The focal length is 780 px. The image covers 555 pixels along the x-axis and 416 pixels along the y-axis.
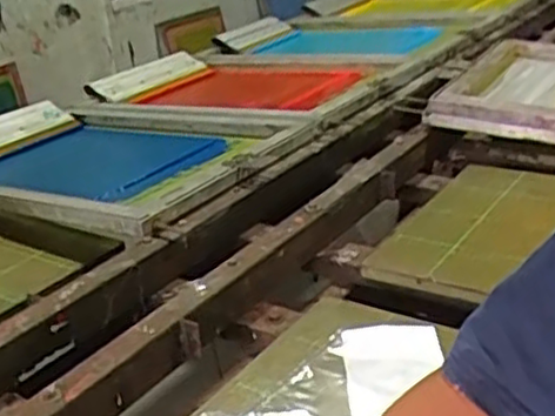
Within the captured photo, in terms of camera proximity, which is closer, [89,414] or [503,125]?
[89,414]

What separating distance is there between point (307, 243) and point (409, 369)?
0.300 meters

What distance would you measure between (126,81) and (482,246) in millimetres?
967

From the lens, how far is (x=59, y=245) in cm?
114.9

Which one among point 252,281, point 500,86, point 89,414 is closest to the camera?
point 89,414

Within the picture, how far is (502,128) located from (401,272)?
413 mm

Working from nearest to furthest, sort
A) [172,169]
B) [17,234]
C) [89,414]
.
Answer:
[89,414]
[17,234]
[172,169]

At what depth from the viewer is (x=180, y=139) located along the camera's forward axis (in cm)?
147.7

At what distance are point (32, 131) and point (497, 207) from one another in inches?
36.21

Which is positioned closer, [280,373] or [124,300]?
[280,373]

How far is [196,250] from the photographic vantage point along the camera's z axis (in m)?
1.076

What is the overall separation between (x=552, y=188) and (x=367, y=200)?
11.28 inches

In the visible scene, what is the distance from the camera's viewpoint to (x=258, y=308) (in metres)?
0.964

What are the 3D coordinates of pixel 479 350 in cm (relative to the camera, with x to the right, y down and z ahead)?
(11.9, 8.4, 46.8)

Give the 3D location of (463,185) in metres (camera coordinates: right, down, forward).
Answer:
(0.287, -0.035, 1.220)

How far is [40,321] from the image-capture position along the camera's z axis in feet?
2.871

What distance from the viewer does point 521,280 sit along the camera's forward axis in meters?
0.436

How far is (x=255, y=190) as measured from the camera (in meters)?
1.187

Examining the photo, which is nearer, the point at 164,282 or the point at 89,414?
the point at 89,414

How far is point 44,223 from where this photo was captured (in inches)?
45.82

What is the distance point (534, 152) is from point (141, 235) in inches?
26.79

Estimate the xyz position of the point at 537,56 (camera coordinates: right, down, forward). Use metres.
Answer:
(0.538, -0.312, 1.643)

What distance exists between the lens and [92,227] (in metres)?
1.136
